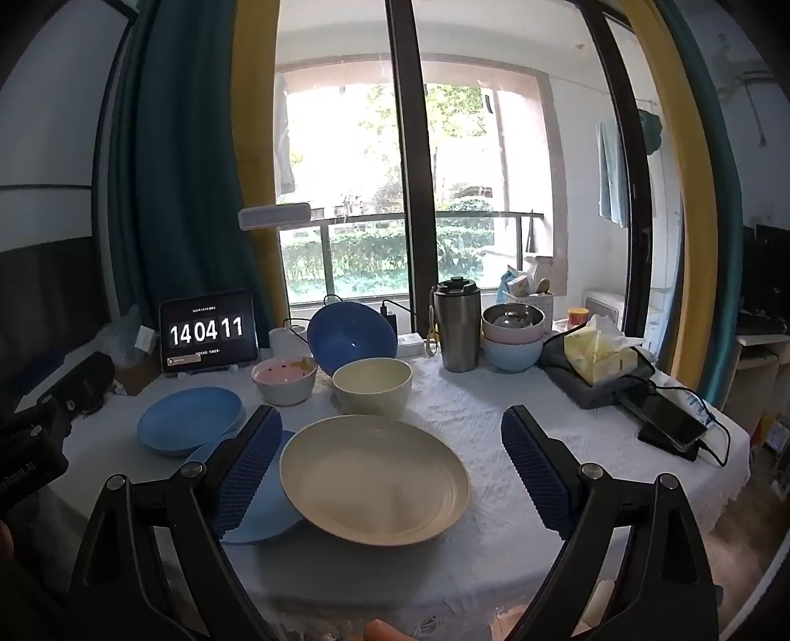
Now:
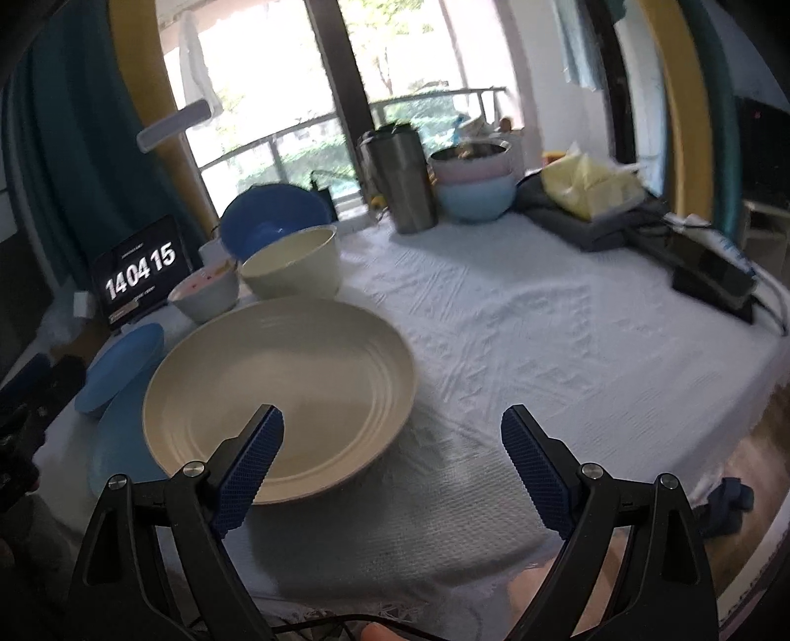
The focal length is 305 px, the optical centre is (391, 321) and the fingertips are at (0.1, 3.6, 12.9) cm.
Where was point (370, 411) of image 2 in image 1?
[442, 506]
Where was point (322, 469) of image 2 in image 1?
[406, 533]
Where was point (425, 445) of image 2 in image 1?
[471, 524]
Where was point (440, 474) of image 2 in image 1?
[479, 539]
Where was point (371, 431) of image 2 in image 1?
[442, 516]
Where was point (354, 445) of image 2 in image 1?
[429, 522]
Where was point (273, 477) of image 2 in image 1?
[369, 534]
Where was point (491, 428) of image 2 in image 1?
[508, 517]
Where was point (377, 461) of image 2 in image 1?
[443, 532]
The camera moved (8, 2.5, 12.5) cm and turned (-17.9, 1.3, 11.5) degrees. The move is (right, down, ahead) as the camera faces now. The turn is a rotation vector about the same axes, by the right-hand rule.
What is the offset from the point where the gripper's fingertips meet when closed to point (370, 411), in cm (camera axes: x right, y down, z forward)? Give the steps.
Match in image 1: (442, 506)
Lens distortion: too large to triangulate
Depth by eye ~ 18.3 cm
Right of the camera ~ -1.3 cm
Down from the camera ~ 5.6 cm
From the fingertips = (right, down, depth) - fingertips = (-1.3, 5.6, 18.3) - (0.1, 3.6, 12.9) = (-1.4, 2.0, 5.4) cm
Is that point where the fingertips would close? no
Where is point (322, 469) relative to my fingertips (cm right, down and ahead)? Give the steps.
Match in image 1: (406, 533)
Lens distortion: too large to triangulate
Depth by eye ~ 14.7 cm
Right of the camera ~ -3.7 cm
Down from the camera ~ 8.0 cm
From the fingertips = (right, down, depth) - fingertips = (-3.7, 8.0, 14.7) - (0.1, 3.6, 12.9) = (-3.8, 4.4, 1.8) cm
Is that point where the fingertips would close? no
